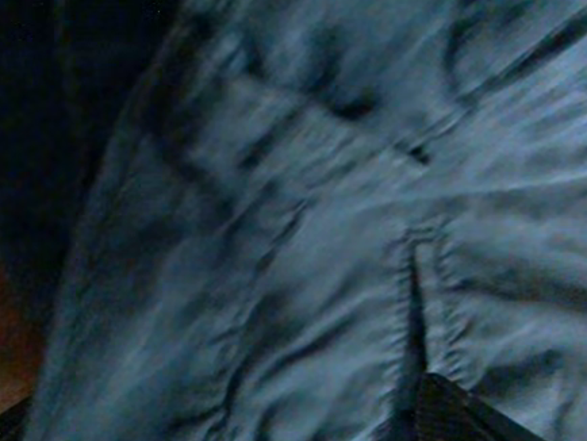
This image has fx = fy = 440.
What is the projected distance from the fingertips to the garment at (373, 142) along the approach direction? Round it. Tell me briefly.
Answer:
Approximately 2 inches.
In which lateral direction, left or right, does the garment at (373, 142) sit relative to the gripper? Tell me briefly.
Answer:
Going by the photo, right.
